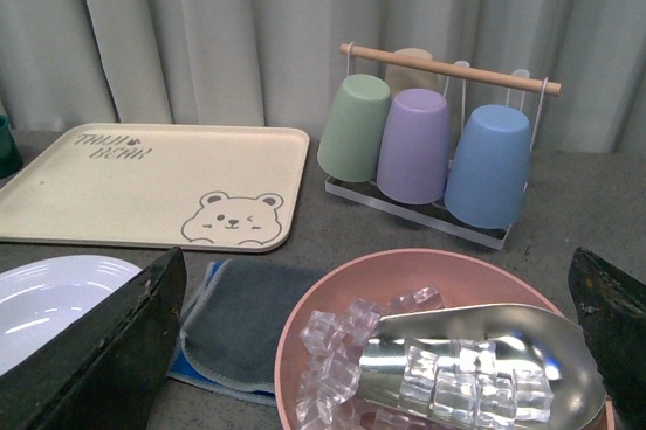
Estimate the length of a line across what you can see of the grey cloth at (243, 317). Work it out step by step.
True size ≈ 12.9 cm
Edges: (216, 391), (264, 262)
Apparent size = sqrt((264 - 216)^2 + (391 - 262)^2) = 138 px
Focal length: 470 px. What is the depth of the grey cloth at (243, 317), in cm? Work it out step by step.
Depth = focal length * true size / apparent size = 470 * 12.9 / 138 = 43.9 cm
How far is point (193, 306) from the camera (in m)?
0.433
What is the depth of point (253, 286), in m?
0.447
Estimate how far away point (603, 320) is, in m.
0.088
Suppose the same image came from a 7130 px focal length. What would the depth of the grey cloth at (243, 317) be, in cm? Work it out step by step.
Depth = focal length * true size / apparent size = 7130 * 12.9 / 138 = 666.5 cm
